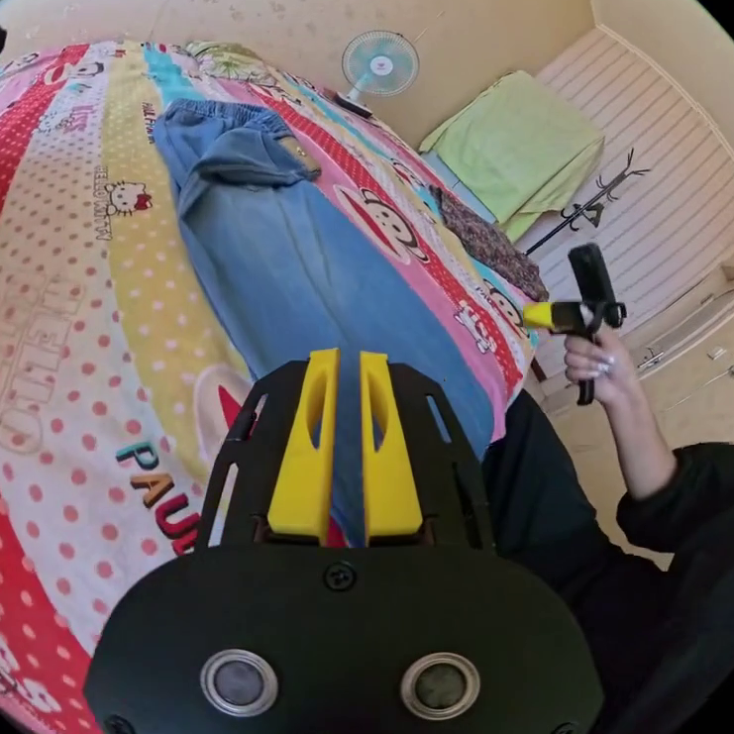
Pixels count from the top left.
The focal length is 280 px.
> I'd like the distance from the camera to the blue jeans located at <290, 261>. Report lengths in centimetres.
It's roughly 26 centimetres from the lens.
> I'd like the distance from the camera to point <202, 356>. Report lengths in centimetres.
It's roughly 18 centimetres from the lens.
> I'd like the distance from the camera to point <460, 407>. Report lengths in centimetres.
It's roughly 30 centimetres from the lens.
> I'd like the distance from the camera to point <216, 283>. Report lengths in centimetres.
It's roughly 21 centimetres from the lens.
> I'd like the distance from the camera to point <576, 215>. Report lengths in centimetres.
It's roughly 157 centimetres from the lens.
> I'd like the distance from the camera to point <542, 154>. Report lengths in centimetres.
It's roughly 140 centimetres from the lens.
